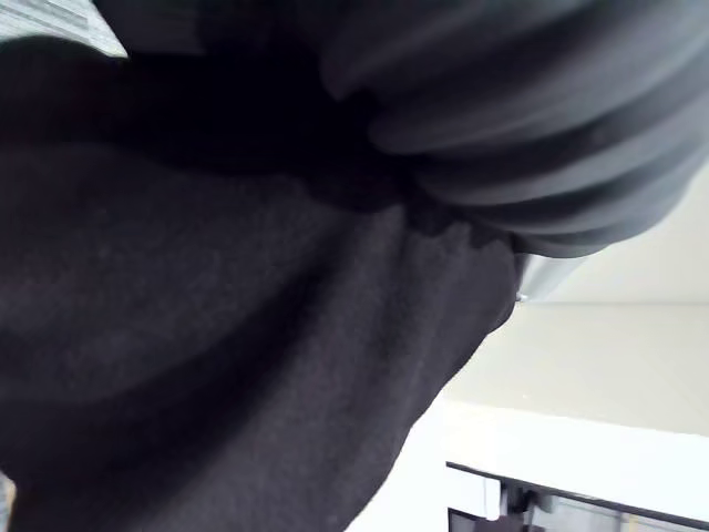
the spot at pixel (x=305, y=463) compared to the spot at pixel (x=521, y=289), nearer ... spot at pixel (x=305, y=463)
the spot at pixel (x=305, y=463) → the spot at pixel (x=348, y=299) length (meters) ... 0.031
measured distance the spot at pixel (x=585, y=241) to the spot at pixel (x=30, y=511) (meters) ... 0.110
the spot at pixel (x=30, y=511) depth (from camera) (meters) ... 0.048
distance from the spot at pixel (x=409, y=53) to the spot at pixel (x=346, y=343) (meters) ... 0.050
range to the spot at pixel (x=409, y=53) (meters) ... 0.048
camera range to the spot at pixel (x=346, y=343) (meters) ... 0.067
